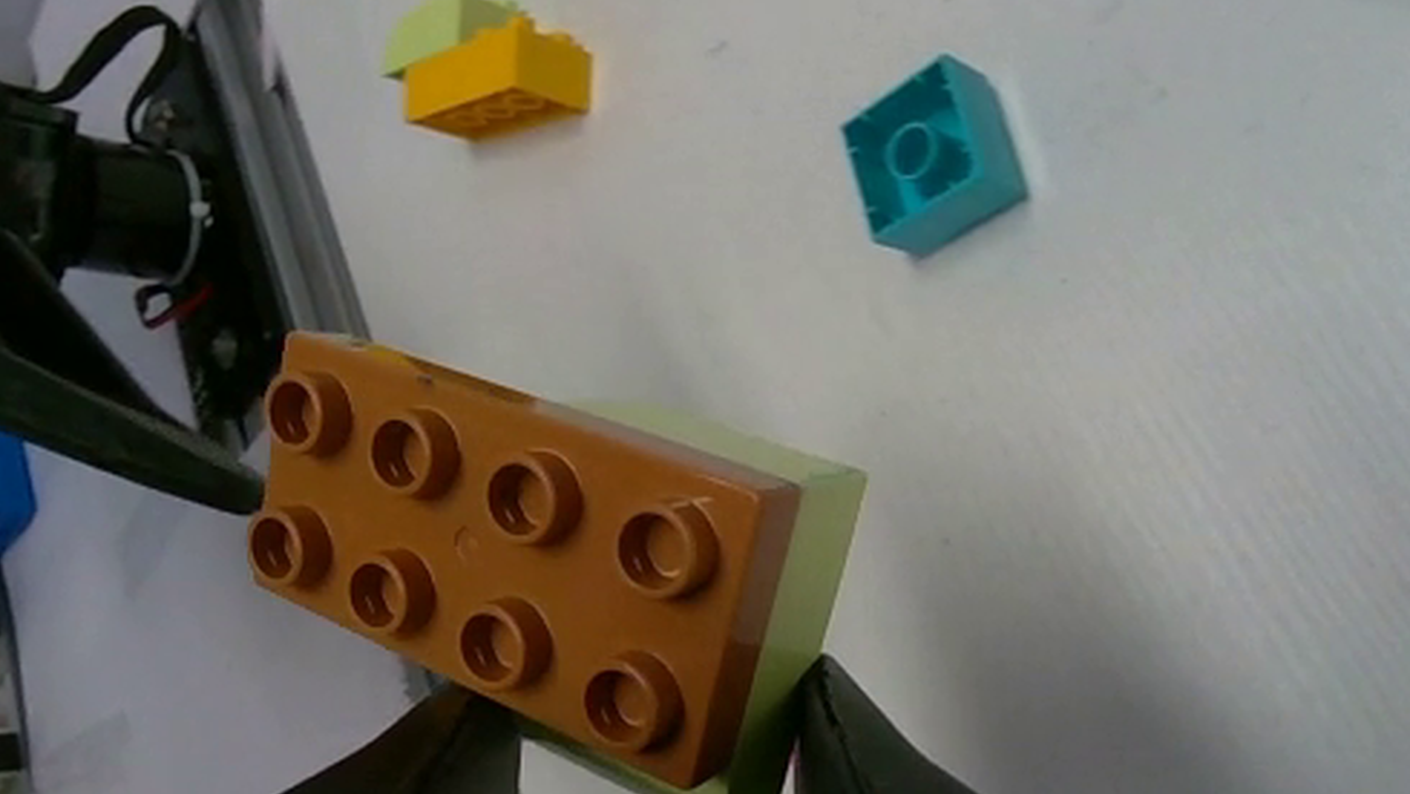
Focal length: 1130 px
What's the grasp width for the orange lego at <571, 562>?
Around 3.0 centimetres.

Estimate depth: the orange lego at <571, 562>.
Around 11.3 centimetres.

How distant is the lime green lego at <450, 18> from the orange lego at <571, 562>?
Around 32.4 centimetres.

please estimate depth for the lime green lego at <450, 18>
Around 37.4 centimetres.

